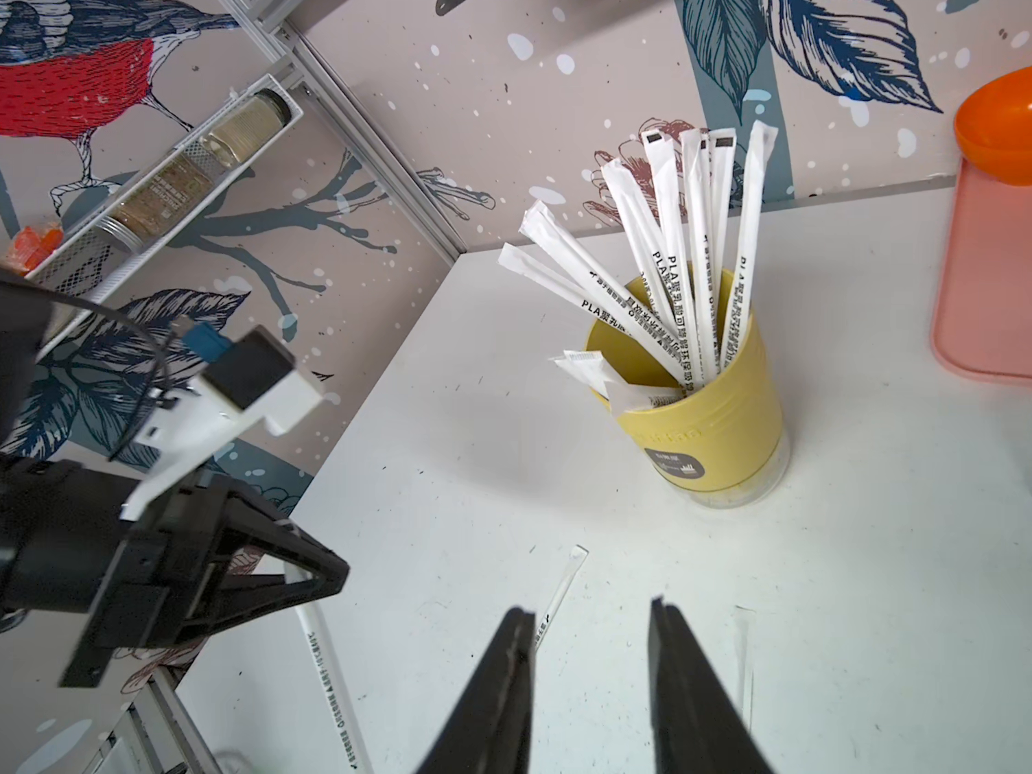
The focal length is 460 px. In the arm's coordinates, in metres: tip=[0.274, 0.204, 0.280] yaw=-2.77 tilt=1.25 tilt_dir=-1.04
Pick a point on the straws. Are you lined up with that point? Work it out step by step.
Straws: at (671, 257)
Where the gripper would land if it went straight down: (787, 757)
Gap right in the picture: about 0.017 m (as if seen from straight overhead; perspective puts the point's pixel left of the landing spot)
Gap up in the picture: about 0.224 m
Picture right, in the arm's axes = (cos(yaw), sin(yaw)) = (cos(-2.77), sin(-2.77)) = (-0.932, -0.363)
Picture up, in the arm's axes = (-sin(yaw), cos(yaw)) = (0.363, -0.932)
Move = gap right * picture right + gap up * picture up = 0.017 * (-0.932, -0.363) + 0.224 * (0.363, -0.932) = (0.065, -0.215) m
Goal = tip + move = (0.274, 0.204) + (0.065, -0.215) = (0.339, -0.011) m
Length of the move = sqrt(0.065^2 + (-0.215)^2) = 0.225 m
Lined up (within 0.02 m)? 0.225 >= 0.02, so no
